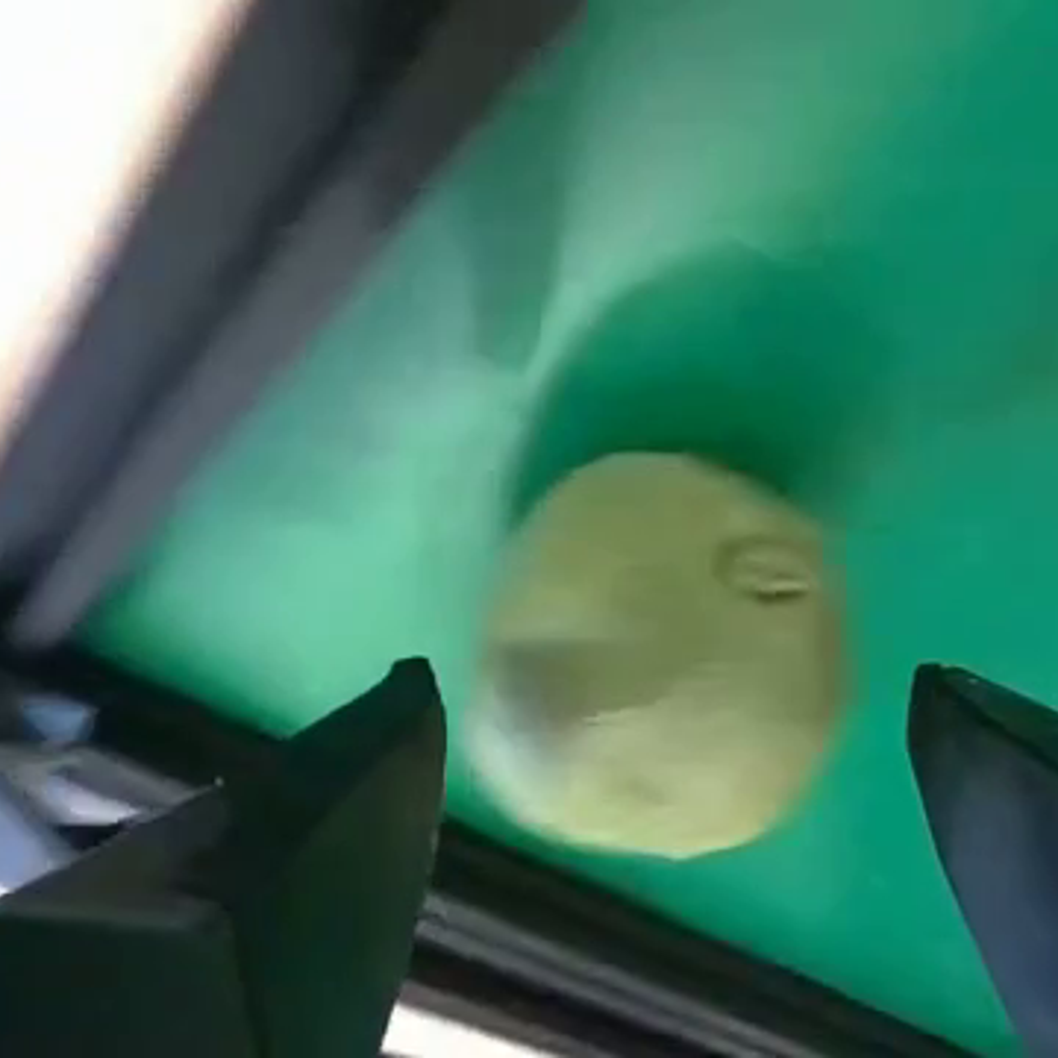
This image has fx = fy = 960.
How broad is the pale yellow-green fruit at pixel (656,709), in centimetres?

4.1 centimetres

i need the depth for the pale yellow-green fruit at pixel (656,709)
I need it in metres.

0.105 metres

